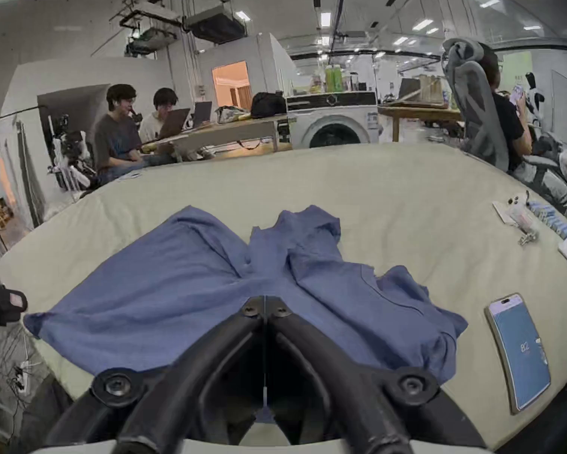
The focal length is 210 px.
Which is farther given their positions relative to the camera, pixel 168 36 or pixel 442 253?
pixel 168 36

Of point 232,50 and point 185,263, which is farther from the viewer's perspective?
point 232,50

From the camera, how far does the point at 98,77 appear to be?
262.9 centimetres

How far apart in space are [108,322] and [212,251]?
0.675ft

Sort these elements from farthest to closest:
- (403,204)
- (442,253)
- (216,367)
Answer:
(403,204)
(442,253)
(216,367)

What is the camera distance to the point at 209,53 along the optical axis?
458.3 centimetres

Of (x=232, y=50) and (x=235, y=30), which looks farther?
(x=232, y=50)

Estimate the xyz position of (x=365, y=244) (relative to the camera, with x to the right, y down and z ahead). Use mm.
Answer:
(132, 29, 327)

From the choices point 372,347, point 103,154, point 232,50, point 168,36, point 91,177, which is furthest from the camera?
point 232,50

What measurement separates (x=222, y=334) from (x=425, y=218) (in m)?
0.417

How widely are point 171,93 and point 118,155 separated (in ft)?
2.380

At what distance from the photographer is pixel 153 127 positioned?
155.6 cm

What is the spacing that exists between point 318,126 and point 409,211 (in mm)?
1049

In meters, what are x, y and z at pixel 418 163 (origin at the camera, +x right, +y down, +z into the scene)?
(0.483, -0.211, 0.641)

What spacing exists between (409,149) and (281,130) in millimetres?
838

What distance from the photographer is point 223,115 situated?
133.6cm

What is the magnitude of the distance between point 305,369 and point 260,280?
18.9 cm

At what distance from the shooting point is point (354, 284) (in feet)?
0.763

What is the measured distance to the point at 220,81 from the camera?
5156 mm

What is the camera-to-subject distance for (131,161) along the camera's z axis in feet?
4.380

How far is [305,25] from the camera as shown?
17.114ft

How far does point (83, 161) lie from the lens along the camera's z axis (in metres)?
2.030

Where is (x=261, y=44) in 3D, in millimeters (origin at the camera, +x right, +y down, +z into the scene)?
(-499, -5083, 4457)
